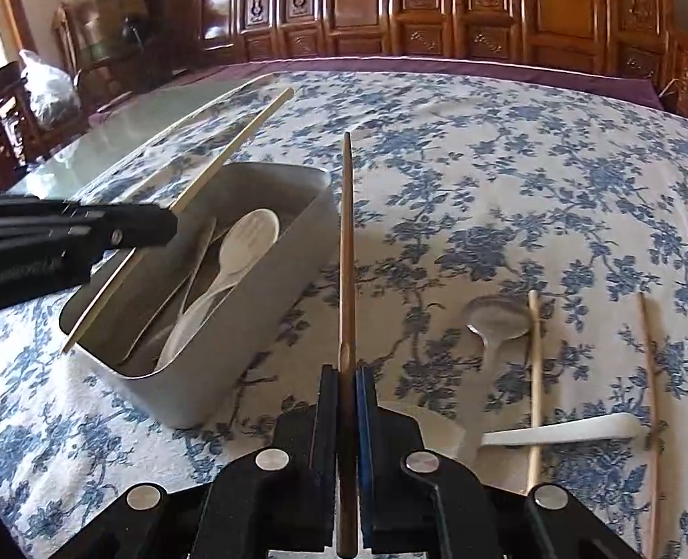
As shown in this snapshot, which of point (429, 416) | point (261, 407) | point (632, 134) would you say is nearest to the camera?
point (429, 416)

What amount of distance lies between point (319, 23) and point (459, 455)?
5.087 ft

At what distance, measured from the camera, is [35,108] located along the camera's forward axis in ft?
4.636

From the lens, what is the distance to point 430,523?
0.218ft

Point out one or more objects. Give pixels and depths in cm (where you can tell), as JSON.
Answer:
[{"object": "tray", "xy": [214, 382], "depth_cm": 21.8}, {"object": "dark brown chopstick", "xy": [346, 255]}, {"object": "metal spoon", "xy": [495, 319], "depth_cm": 24.5}, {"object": "pale chopstick", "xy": [535, 382], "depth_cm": 20.4}]

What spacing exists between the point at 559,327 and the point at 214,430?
21.6cm

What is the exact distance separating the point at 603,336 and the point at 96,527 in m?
0.265

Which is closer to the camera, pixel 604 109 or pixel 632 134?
pixel 632 134

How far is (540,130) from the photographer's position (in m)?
0.435

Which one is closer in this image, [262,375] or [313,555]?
[313,555]

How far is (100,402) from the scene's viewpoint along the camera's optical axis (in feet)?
0.780

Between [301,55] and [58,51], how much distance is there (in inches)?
54.76

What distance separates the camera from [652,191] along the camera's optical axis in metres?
0.320

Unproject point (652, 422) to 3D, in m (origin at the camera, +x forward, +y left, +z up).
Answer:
(0.168, -0.168, -0.078)

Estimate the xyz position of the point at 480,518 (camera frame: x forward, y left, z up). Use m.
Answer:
(0.061, -0.024, -0.042)

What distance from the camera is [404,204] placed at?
0.351 meters

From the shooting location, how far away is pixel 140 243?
0.163 meters

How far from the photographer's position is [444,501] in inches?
2.62
